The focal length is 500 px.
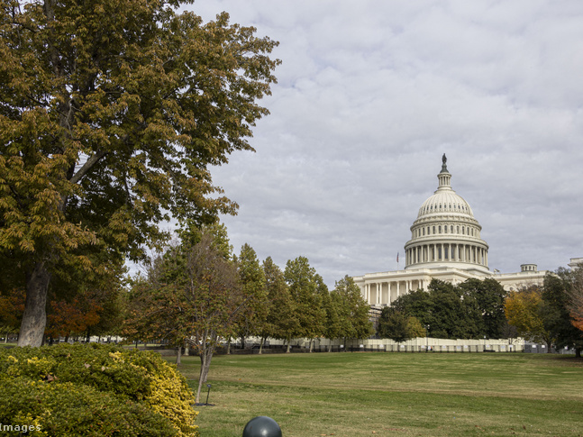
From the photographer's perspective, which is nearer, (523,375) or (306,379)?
(306,379)

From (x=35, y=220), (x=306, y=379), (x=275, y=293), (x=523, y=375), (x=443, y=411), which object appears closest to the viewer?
(x=35, y=220)

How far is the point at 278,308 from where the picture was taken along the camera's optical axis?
205 ft

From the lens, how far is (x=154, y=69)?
16465 mm

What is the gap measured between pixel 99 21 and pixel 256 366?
30932 millimetres

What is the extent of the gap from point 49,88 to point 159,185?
4523 mm

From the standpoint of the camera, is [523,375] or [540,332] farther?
[540,332]

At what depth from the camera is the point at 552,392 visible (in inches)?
920

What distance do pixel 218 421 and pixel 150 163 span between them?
9.74 metres

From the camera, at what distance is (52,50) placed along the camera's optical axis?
1704 cm

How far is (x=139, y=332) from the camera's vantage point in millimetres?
21918

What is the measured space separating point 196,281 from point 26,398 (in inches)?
481

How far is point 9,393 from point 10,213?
859 centimetres

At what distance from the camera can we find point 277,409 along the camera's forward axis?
15198 mm

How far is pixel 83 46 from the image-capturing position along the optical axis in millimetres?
15980

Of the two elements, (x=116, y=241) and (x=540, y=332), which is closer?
(x=116, y=241)

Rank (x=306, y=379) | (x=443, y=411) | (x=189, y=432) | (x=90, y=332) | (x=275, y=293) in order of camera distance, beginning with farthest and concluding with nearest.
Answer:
(x=275, y=293)
(x=90, y=332)
(x=306, y=379)
(x=443, y=411)
(x=189, y=432)

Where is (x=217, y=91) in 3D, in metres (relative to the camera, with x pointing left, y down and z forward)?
(2.63, -4.52, 17.59)

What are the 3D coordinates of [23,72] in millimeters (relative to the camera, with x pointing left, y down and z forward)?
(7986, -4354, 14657)

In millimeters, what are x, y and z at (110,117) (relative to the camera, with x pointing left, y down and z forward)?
(5940, -3308, 16148)

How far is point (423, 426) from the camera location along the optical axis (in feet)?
42.2

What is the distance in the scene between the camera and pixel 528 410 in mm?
16807

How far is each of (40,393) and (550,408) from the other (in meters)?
17.2
